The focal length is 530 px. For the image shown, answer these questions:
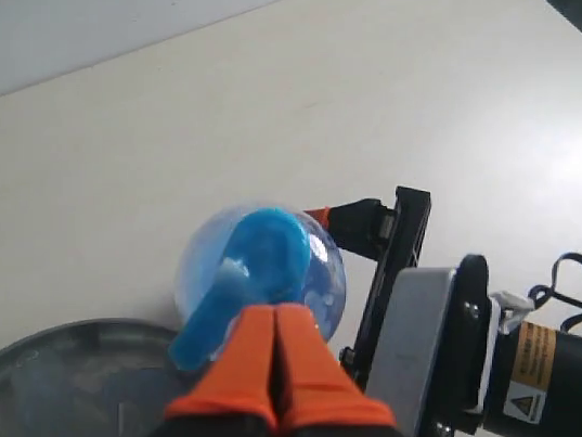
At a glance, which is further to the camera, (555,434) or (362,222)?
(362,222)

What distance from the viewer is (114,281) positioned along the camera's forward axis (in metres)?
0.42

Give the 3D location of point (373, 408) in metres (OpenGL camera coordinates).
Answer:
(0.012, -0.028, -0.080)

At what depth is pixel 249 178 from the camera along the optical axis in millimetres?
502

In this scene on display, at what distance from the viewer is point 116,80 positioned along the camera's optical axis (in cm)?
51.2

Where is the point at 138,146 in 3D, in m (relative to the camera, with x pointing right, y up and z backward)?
(-0.140, 0.066, -0.484)

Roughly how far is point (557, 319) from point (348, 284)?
0.21m

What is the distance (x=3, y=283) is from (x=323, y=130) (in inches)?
12.83

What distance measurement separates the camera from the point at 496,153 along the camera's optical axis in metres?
0.61

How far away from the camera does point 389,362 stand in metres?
0.23

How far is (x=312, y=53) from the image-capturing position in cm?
60.5

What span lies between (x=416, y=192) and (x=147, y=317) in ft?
0.74

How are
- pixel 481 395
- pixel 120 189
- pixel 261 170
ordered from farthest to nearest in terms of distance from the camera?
pixel 261 170, pixel 120 189, pixel 481 395

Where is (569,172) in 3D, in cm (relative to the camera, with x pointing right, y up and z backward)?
(31.7, 5.2, -62.4)

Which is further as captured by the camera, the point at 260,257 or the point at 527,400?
the point at 527,400

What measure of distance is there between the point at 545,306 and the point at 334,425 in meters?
0.51

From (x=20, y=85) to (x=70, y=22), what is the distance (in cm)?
7.5

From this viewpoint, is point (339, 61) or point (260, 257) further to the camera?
point (339, 61)

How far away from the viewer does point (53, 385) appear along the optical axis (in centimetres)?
36.5

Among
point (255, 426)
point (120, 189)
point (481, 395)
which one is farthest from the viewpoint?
point (120, 189)

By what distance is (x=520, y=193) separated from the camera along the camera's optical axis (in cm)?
58.7

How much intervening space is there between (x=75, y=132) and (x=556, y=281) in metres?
0.48

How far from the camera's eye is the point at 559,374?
0.864ft
